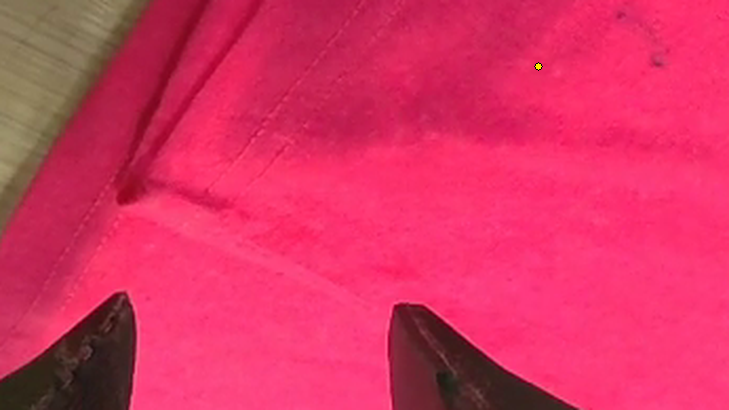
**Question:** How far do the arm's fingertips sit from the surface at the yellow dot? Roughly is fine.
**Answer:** 70 mm

